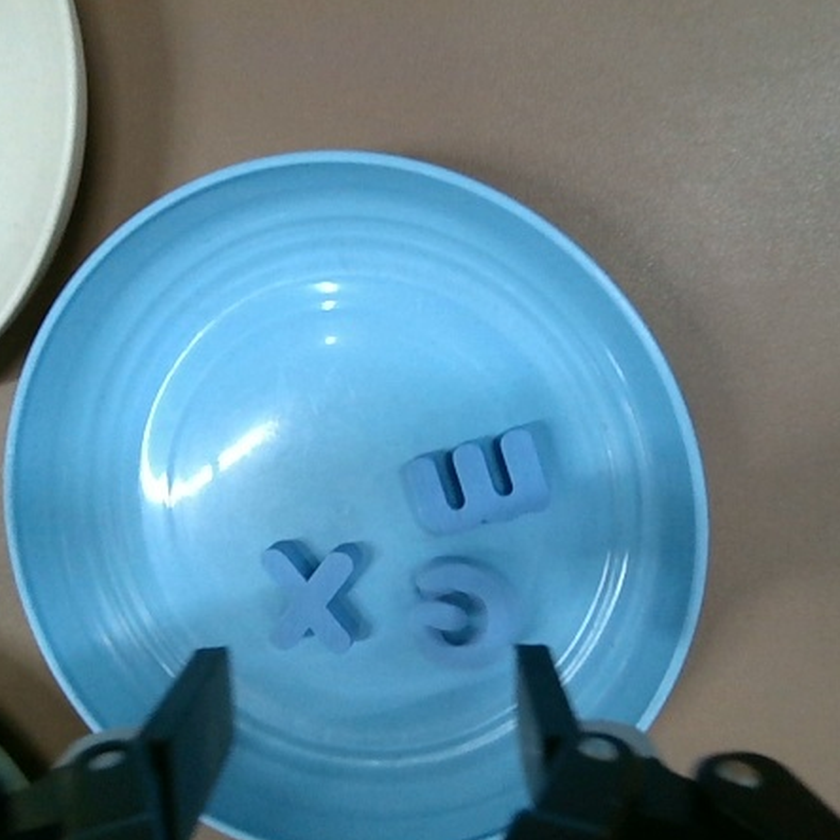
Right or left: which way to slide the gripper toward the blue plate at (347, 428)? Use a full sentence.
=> Compared with the jaws, the blue plate at (347, 428) is off to the left.
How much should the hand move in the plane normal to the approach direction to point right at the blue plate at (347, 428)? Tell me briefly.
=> Move 0.010 m left and 0.047 m up.
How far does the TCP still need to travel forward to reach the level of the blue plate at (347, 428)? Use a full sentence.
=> Ignoring sideways offset, the blue plate at (347, 428) is ahead of the fingertips along the gripper's axis by 0.060 m.
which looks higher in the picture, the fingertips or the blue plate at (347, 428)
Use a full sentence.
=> The blue plate at (347, 428) is higher in the picture.
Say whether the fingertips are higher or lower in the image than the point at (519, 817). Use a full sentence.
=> The fingertips are higher in the image.
